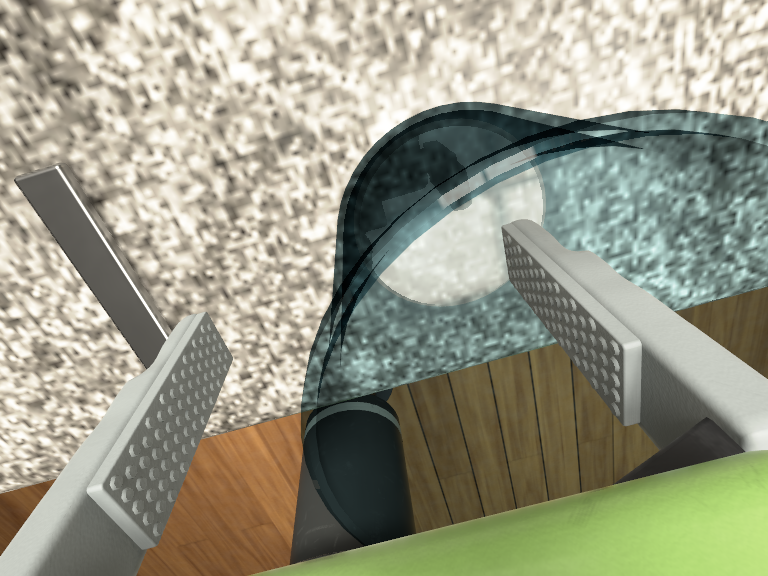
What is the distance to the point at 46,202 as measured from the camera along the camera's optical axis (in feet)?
0.526

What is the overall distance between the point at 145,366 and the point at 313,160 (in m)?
0.128

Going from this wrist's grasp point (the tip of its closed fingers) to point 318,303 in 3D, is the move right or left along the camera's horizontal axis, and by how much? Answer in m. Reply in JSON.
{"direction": "left", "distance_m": 0.023}

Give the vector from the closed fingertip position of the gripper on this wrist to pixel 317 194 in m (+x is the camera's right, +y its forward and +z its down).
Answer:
(-0.019, 0.027, -0.042)

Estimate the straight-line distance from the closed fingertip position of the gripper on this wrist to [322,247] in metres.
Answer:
0.048

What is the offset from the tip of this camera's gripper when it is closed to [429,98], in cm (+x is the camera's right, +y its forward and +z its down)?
(2.6, 1.4, -7.6)

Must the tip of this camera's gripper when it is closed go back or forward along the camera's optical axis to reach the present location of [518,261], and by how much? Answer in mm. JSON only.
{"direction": "back", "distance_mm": 19}

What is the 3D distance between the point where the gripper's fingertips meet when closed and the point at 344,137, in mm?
65

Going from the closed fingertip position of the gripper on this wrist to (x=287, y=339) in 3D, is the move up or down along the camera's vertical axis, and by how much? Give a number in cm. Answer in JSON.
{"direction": "down", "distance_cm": 2.3}

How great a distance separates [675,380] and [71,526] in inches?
4.40

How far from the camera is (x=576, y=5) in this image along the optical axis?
0.150m

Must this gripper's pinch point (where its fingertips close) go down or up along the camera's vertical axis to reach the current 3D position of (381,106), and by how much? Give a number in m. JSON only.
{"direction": "up", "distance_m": 0.073}

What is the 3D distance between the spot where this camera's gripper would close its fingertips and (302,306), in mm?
60

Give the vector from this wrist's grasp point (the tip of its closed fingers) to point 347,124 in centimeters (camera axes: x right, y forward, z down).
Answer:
(-0.6, 1.6, -6.7)

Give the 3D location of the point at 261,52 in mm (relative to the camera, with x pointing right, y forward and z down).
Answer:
(-44, 149, -85)

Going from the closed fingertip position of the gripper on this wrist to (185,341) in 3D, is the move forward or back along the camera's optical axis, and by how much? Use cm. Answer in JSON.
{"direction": "back", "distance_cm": 1.8}

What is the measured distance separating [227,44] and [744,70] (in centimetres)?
20.0

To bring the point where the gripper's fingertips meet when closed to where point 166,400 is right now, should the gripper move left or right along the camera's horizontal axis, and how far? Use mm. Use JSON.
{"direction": "left", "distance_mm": 49}

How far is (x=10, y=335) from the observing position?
19.2 cm

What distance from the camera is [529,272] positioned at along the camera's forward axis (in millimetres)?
119
